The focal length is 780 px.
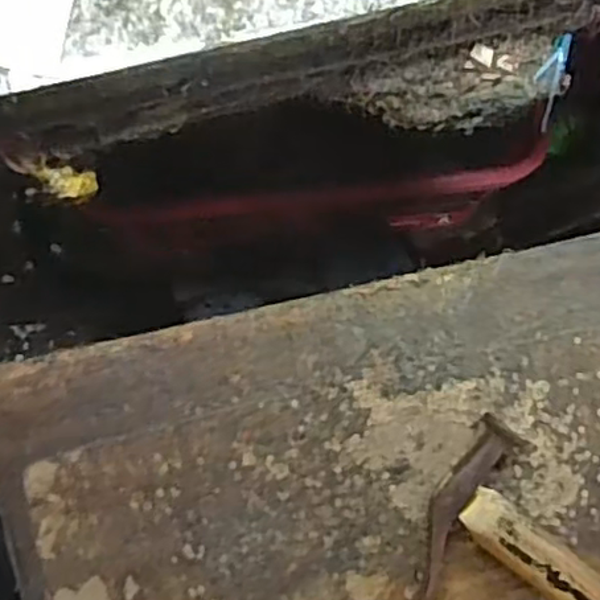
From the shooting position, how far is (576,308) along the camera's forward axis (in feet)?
1.772

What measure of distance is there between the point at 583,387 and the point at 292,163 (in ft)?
1.732

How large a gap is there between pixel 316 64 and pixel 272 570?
0.358m

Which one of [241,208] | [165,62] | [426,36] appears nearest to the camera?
[165,62]

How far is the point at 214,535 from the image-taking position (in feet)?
1.787

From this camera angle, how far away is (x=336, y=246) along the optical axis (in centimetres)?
100.5

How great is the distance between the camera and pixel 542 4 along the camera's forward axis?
56.0cm

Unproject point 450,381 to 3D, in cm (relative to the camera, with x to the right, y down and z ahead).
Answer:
(10.6, 5.7, 54.3)

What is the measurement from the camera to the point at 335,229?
99.8 cm

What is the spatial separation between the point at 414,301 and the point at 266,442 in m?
0.142

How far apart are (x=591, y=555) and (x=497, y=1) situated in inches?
15.59

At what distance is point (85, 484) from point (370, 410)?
203mm

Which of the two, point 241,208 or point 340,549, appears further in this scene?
point 241,208

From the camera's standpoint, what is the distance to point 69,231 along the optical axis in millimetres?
1149

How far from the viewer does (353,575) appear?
54.1 cm

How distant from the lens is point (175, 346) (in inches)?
21.67

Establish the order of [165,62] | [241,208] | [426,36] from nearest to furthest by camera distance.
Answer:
1. [165,62]
2. [426,36]
3. [241,208]

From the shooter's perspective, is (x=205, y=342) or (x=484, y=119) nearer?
(x=205, y=342)

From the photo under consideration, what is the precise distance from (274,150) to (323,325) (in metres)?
0.463

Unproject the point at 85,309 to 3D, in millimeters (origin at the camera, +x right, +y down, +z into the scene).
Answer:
(-311, 16, 1172)

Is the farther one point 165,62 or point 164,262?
point 164,262

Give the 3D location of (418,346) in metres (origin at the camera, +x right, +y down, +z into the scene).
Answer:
(0.084, 0.033, 0.543)

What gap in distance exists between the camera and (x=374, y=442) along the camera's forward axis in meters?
0.542
